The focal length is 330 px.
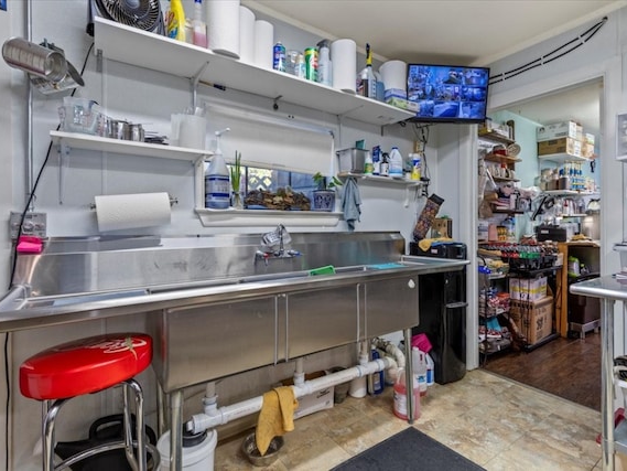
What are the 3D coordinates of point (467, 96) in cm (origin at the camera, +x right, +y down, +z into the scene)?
(123, -111, 263)

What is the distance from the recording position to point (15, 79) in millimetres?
1429

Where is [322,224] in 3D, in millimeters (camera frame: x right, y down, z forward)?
(63, -80, 2403)

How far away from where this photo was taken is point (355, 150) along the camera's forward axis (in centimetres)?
238

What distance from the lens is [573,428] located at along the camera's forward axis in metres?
2.09

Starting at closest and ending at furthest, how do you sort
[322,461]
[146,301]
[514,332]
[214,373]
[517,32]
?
1. [146,301]
2. [214,373]
3. [322,461]
4. [517,32]
5. [514,332]

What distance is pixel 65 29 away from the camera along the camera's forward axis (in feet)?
5.06

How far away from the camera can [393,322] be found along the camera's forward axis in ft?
6.54

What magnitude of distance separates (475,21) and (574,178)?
3.53m

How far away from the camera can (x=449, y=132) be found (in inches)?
119

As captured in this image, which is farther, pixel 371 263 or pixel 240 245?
pixel 371 263

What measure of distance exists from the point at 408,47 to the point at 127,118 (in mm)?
2180

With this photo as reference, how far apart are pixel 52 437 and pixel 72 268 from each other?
0.71 meters

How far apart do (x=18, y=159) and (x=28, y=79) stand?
0.36 metres

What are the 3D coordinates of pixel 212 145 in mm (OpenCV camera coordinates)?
(-610, -544, 1981)

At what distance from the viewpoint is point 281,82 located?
6.44 ft

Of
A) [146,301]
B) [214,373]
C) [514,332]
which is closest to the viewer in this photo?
[146,301]

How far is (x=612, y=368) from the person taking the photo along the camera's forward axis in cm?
147

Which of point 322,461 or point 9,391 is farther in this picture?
point 322,461

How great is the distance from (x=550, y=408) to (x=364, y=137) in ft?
7.87

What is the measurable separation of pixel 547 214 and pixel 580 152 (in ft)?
3.18

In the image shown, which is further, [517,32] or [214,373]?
[517,32]

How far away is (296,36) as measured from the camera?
233cm
